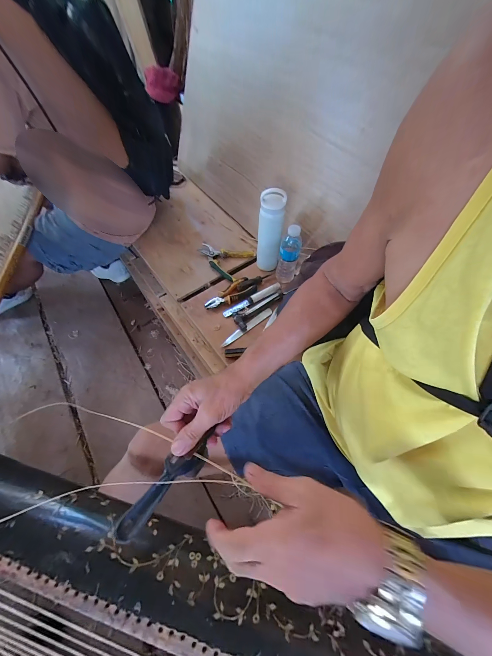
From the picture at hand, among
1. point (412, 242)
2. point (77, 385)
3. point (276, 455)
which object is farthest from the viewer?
point (77, 385)

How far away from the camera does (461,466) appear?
8.99 inches

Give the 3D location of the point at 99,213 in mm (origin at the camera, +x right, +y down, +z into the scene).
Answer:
(-397, -310, 665)

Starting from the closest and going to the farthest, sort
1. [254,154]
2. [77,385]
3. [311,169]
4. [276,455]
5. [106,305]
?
[276,455]
[311,169]
[254,154]
[77,385]
[106,305]

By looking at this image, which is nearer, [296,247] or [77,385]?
[296,247]

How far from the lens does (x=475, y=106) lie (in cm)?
14.2

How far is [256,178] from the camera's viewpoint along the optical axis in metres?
0.736

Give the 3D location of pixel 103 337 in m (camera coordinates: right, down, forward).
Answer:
(-0.558, 0.038, 0.961)

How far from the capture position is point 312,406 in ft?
1.440

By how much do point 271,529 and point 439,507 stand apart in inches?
7.63

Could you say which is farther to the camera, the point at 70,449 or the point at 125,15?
the point at 125,15

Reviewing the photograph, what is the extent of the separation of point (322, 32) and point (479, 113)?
548mm

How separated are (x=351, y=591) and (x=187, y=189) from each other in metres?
1.131

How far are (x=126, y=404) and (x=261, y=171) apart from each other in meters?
0.852

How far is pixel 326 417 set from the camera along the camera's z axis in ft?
1.372

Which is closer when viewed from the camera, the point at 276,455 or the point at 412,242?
the point at 412,242

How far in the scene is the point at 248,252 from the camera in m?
0.780

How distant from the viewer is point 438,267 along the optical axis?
0.171m

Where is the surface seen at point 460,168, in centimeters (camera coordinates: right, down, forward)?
(13.6, -10.1, 15.5)

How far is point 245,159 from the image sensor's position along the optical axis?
751 mm

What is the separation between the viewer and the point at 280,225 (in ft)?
2.050

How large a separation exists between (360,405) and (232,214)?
2.536ft

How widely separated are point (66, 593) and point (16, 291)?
108.7 cm
